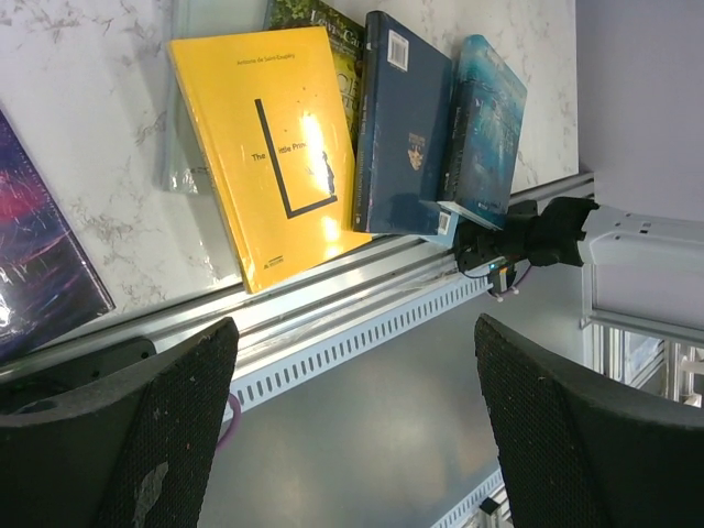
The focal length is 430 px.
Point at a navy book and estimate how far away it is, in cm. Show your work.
Position in the image: (407, 81)
Edge pixels: (399, 234), (410, 30)
Apparent size = √((410 − 399)² + (234 − 30)²) = 204 px
True size ≈ 21.8 cm
Depth = focal length × true size ÷ apparent size = 430 × 21.8 ÷ 204 = 46.0 cm
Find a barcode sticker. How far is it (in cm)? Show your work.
Position in the image: (397, 57)
Edge pixels: (397, 67), (399, 34)
Apparent size = √((399 − 397)² + (67 − 34)²) = 33 px
True size ≈ 3.3 cm
Depth = focal length × true size ÷ apparent size = 430 × 3.3 ÷ 33 = 43.0 cm
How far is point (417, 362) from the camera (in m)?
0.61
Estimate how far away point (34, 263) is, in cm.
32.3
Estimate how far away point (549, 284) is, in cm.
78.5
